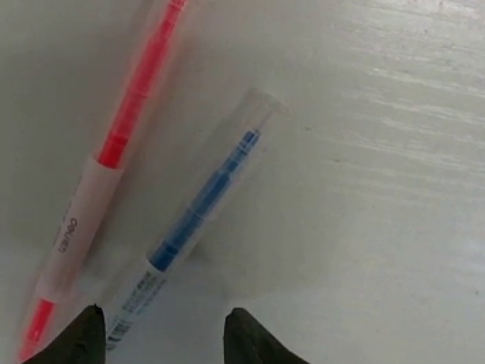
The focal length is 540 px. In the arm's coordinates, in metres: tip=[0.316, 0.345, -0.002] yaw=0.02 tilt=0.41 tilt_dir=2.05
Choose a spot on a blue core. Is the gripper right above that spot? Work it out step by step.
Blue core: at (199, 210)
Where the gripper would land: (172, 292)
Offset right in the picture ~ 0.008 m
Offset up in the picture ~ 0.027 m
Picture right, in the arm's axes = (cos(yaw), sin(yaw)) = (cos(0.02), sin(0.02)) = (1.000, 0.020)
Picture up, in the arm's axes = (-sin(yaw), cos(yaw)) = (-0.020, 1.000)
Move = offset right * picture right + offset up * picture up = 0.008 * (1.000, 0.020) + 0.027 * (-0.020, 1.000) = (0.007, 0.027) m
Goal = tip + move = (0.316, 0.345) + (0.007, 0.027) = (0.323, 0.372) m
Distance to move = sqrt(0.007**2 + 0.027**2) = 0.028 m
Lined up (within 0.02 m)? 0.028 >= 0.02, so no
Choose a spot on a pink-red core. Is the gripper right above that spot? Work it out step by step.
Pink-red core: at (127, 128)
Where the gripper would land: (172, 292)
Offset right in the picture ~ -0.011 m
Offset up in the picture ~ 0.049 m
Picture right, in the arm's axes = (cos(yaw), sin(yaw)) = (cos(0.02), sin(0.02)) = (1.000, 0.020)
Picture up, in the arm's axes = (-sin(yaw), cos(yaw)) = (-0.020, 1.000)
Move = offset right * picture right + offset up * picture up = -0.011 * (1.000, 0.020) + 0.049 * (-0.020, 1.000) = (-0.012, 0.049) m
Goal = tip + move = (0.316, 0.345) + (-0.012, 0.049) = (0.304, 0.394) m
Distance to move = sqrt((-0.012)**2 + 0.049**2) = 0.050 m
Lined up (within 0.02 m)? 0.050 >= 0.02, so no
